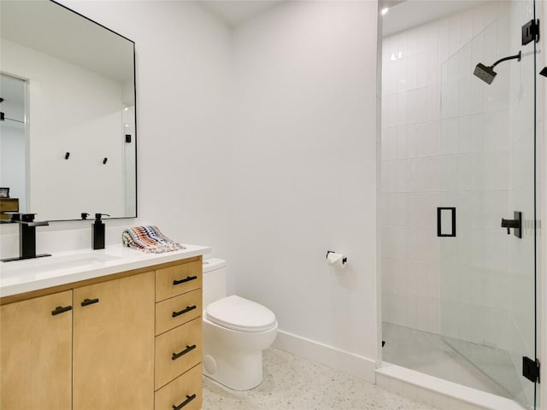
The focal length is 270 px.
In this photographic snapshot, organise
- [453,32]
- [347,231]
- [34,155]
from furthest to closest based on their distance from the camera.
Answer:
[453,32] > [347,231] > [34,155]

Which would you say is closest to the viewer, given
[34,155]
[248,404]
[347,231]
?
[34,155]

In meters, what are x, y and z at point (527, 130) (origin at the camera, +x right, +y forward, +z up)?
(1.42, 1.53, 0.42)

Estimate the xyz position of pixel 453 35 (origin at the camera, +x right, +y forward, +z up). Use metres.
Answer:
(1.52, 2.30, 1.43)

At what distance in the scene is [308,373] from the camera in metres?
1.86

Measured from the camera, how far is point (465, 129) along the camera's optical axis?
204 cm

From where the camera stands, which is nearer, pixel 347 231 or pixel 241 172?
pixel 347 231

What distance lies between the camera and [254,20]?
2.33 m

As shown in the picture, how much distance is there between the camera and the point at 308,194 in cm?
207

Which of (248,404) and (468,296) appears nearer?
(248,404)

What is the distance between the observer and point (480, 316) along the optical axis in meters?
1.94

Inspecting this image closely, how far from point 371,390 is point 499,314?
1.01 metres

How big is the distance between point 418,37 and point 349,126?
1371 millimetres

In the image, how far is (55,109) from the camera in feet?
4.64

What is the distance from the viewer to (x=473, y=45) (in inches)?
75.9

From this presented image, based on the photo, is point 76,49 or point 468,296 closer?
point 76,49

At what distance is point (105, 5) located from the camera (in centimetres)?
158

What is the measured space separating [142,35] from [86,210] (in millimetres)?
1173

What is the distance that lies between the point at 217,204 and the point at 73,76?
125 centimetres

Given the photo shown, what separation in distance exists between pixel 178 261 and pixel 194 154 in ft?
3.38

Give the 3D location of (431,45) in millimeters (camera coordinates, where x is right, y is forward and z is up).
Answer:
(1386, 2398, 1401)

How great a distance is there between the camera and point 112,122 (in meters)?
1.64

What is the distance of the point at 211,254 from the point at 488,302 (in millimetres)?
2056
